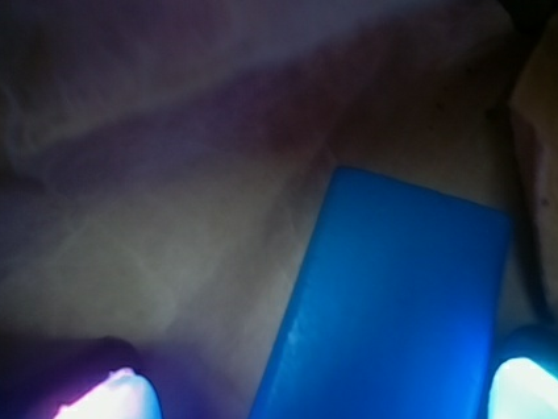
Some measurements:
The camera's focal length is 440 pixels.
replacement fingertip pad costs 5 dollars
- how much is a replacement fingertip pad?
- 5 dollars
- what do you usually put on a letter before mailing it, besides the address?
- A postage stamp
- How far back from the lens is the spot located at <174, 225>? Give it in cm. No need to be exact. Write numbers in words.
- seven centimetres
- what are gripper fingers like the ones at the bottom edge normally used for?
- They are used for grasping and holding objects.
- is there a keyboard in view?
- No, there is no keyboard in view.
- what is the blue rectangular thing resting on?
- It is resting on a pale tan surface.
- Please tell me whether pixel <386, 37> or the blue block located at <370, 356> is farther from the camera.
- pixel <386, 37>
